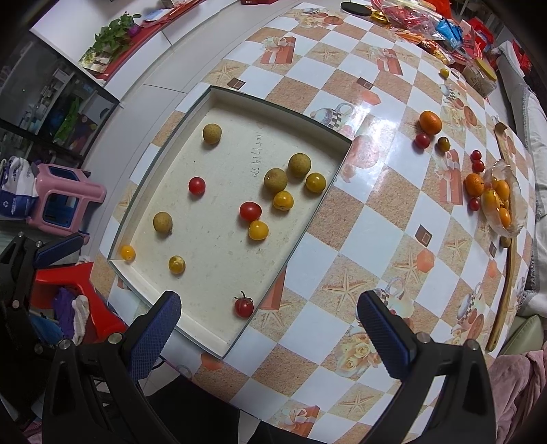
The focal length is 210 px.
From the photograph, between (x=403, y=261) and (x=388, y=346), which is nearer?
(x=388, y=346)

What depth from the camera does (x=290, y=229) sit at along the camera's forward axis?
0.786 feet

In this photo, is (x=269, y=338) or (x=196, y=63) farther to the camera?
(x=196, y=63)

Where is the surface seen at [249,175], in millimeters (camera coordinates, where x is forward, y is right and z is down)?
(248, -23, -70)

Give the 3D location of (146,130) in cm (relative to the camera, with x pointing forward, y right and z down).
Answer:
(94.5, -69.4, -58.0)

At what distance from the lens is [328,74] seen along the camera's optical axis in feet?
0.832

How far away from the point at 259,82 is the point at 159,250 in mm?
287

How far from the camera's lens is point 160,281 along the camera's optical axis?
254 millimetres

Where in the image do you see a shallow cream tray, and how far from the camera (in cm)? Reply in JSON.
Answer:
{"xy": [235, 101], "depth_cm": 25.0}

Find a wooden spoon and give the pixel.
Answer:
(510, 274)

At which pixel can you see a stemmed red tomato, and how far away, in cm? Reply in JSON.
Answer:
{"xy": [242, 307], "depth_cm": 22.2}

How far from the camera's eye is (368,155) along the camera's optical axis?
23.7 cm

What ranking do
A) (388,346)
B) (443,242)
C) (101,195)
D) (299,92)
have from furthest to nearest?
(101,195) → (299,92) → (443,242) → (388,346)

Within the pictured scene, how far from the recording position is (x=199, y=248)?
0.816 feet

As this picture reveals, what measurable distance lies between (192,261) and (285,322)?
0.135 meters

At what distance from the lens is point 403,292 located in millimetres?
217

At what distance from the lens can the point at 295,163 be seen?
0.222 m

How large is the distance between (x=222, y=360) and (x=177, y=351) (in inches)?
2.66

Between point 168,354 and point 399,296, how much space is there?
0.325 metres

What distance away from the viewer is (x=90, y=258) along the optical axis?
93.7 centimetres
